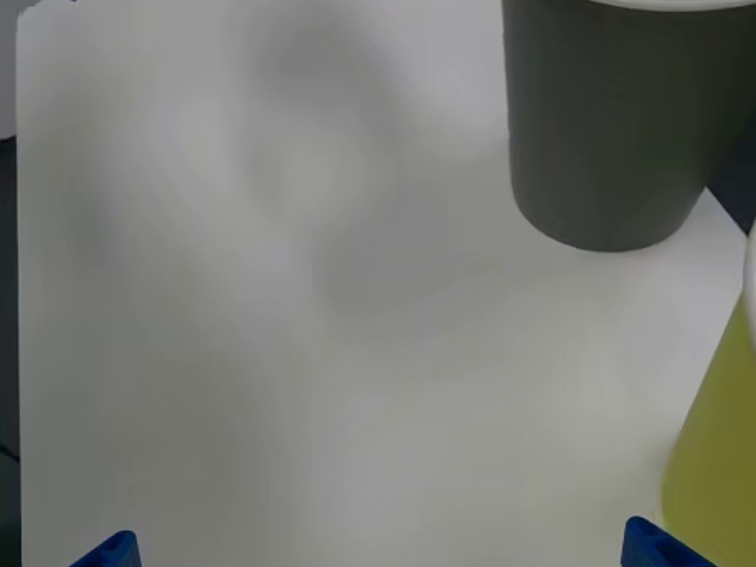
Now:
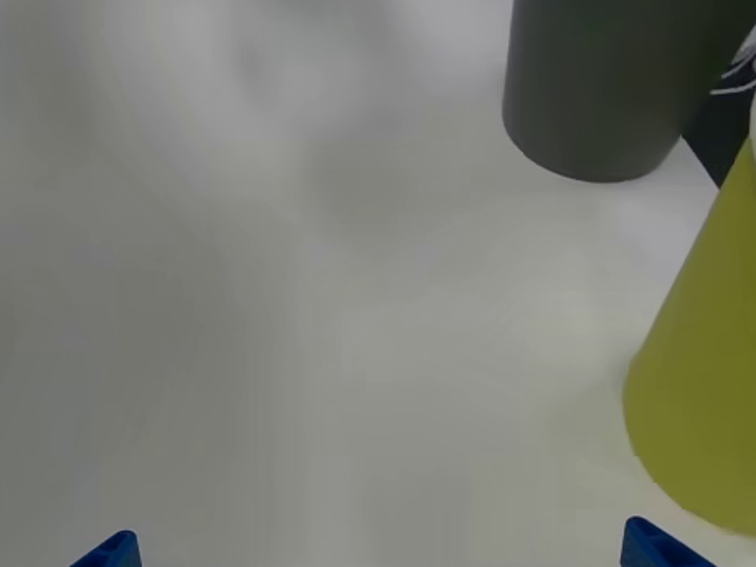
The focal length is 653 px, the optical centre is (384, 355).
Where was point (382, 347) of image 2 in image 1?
[411, 461]
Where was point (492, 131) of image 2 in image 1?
[505, 207]
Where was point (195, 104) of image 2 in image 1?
[209, 219]
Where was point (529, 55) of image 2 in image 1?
[529, 141]
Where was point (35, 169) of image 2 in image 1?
[65, 308]
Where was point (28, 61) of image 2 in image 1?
[51, 196]
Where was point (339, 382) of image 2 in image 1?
[371, 503]
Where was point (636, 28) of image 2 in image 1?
[633, 116]
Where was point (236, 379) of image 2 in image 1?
[271, 510]
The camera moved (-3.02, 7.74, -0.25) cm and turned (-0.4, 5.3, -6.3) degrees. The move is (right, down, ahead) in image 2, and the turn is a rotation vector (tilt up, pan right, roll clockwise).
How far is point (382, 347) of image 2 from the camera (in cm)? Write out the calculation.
Match in image 1: (411, 461)
Lens distortion: small
With the camera's turn undone = (411, 461) rotated by (0.4, -5.3, 6.3) degrees = (339, 455)
Shift in y = 455 - 347 = 108 px
Pixels from centre = 455 - 355 = 100 px
Depth = (focal length * move down - pixels from centre * move ahead) / shift = (653 * 7.74 - 100 * (-0.25)) / 108 = (5054.22 - (-25)) / 108 = 5079.22 / 108 = 47.0 cm
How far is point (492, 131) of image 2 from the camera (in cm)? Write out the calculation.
Match in image 1: (505, 207)
Lens distortion: small
With the camera's turn undone = (505, 207) rotated by (0.4, -5.3, 6.3) degrees = (459, 215)
Shift in y = 215 - 131 = 84 px
Pixels from centre = 215 - 355 = -140 px
Depth = (focal length * move down - pixels from centre * move ahead) / shift = (653 * 7.74 - (-140) * (-0.25)) / 84 = (5054.22 - 35) / 84 = 5019.22 / 84 = 59.8 cm
